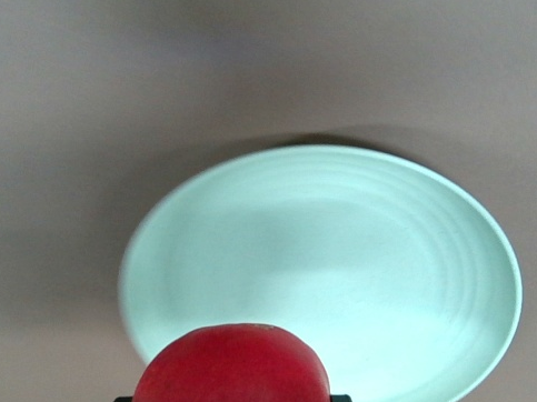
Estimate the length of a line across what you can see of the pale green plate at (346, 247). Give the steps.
Actual size ≈ 21.6 cm
Opposite edges: (145, 218), (512, 336)
Size in the image = √((512 − 145)² + (336 − 218)²) = 386 px
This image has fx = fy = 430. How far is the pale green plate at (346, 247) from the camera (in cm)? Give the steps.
Depth = focal length × actual size / size in the image = 430 × 21.6 / 386 = 24.1 cm
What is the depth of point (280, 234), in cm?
24.0
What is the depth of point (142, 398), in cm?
13.3
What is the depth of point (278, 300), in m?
0.27
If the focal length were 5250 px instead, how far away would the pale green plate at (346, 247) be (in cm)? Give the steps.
Depth = focal length × actual size / size in the image = 5250 × 21.6 / 386 = 293.8 cm
